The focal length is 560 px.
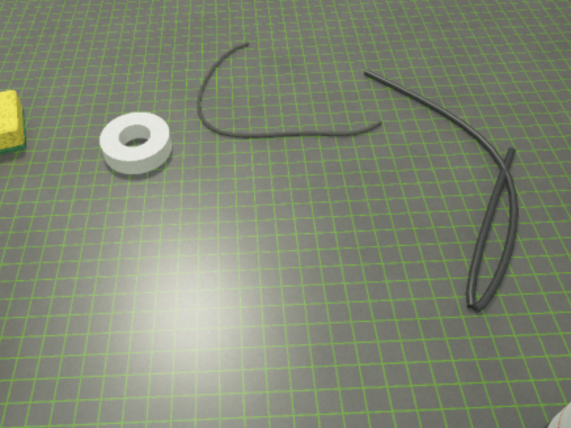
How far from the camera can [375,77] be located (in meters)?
0.617

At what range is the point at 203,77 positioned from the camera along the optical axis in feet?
2.036

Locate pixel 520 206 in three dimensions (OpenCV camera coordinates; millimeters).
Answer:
(206, -8, 518)

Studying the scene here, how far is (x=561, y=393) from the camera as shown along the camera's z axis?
416mm

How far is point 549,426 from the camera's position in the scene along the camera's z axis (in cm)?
36.0

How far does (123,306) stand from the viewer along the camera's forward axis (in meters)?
0.444

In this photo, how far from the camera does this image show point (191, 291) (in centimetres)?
45.4

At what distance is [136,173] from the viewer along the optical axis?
1.737 feet

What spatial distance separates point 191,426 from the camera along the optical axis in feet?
1.283

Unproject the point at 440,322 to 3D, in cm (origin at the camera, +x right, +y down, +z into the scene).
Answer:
(11.6, 8.2, 44.6)

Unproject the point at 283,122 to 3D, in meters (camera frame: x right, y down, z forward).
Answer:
(-0.002, -0.095, 0.578)

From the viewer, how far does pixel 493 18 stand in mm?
697
